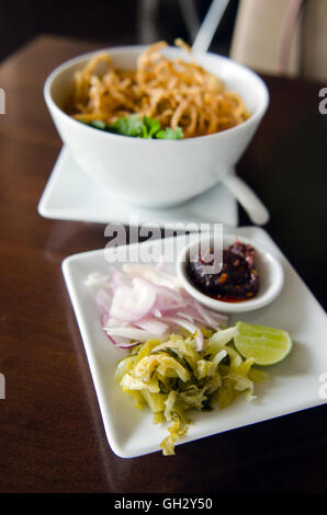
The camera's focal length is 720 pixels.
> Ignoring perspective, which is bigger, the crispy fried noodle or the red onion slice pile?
crispy fried noodle
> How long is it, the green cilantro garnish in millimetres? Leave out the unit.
69
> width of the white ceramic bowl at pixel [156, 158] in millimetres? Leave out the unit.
136
